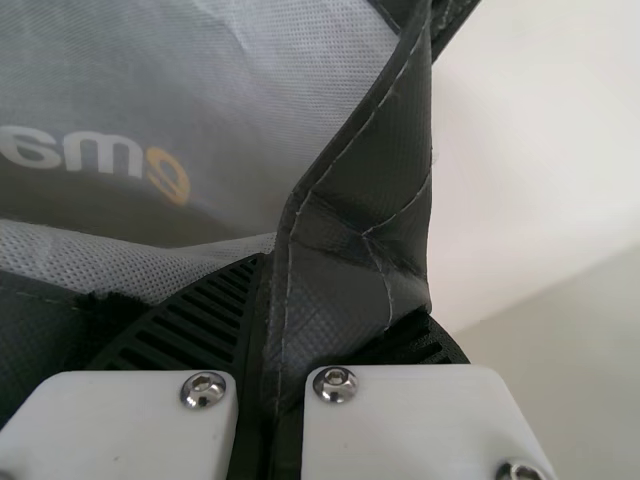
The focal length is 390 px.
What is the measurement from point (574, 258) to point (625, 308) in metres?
0.067

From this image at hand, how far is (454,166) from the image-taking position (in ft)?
0.995

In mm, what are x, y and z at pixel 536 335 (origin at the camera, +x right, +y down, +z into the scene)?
(192, 86, 348)

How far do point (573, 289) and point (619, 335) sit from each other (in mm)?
62

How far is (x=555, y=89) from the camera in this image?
23.9 cm

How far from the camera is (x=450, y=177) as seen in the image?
0.313 metres

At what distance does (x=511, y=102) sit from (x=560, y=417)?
23.2 cm

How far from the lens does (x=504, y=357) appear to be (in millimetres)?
372

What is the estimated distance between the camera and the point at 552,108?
9.76 inches

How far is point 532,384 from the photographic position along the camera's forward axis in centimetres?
32.7

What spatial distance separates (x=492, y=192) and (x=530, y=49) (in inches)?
4.50

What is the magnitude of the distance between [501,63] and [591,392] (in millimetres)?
235

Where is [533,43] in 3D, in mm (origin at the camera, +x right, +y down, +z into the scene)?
(122, -112, 223)

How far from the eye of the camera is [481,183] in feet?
1.012

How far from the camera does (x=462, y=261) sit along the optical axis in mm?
385

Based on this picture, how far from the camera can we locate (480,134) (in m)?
0.276

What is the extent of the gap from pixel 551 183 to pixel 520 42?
0.371ft

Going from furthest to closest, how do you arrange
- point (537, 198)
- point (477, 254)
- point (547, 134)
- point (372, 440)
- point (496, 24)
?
point (477, 254) → point (537, 198) → point (547, 134) → point (496, 24) → point (372, 440)

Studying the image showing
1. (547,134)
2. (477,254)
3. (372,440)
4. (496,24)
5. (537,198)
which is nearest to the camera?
(372,440)

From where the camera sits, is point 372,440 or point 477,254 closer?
point 372,440

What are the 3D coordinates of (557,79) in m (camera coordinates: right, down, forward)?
(0.143, -0.096, 0.234)

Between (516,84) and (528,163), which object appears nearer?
(516,84)

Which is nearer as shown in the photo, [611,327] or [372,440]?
[372,440]
